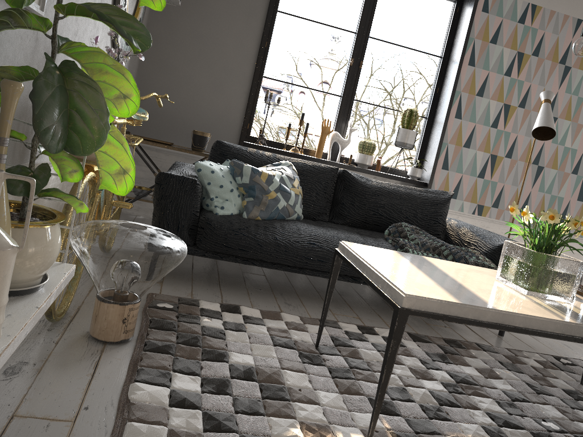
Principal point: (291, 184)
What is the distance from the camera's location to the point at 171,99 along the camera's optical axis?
4.18 metres

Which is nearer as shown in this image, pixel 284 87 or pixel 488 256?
pixel 488 256

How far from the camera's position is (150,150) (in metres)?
4.19

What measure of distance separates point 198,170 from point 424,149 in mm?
2752

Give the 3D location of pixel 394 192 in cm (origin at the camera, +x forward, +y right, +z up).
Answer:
(346, 71, -6)

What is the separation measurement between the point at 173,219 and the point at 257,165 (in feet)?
2.56

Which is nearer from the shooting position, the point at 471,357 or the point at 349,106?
the point at 471,357

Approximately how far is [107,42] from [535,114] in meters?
3.91

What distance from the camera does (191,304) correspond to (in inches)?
94.0

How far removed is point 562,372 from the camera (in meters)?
2.65

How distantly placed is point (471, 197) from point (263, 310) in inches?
116

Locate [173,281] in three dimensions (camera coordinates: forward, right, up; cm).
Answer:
(275, -64, -53)

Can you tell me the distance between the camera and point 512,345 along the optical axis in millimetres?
3005

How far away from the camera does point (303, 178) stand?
3310 mm

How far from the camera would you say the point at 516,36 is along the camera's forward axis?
4.67 meters

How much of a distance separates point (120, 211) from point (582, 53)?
2661 mm

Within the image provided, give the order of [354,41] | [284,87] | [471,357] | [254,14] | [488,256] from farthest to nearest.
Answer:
[284,87] → [354,41] → [254,14] → [488,256] → [471,357]

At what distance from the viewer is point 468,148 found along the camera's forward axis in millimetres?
4724

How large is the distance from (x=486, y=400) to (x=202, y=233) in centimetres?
155

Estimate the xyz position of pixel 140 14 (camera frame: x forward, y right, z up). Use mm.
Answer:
(3489, -1047, 1175)

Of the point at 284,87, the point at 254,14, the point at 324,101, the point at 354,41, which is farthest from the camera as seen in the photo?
the point at 284,87

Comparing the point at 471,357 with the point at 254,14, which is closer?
the point at 471,357

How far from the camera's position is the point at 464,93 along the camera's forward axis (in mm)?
4649
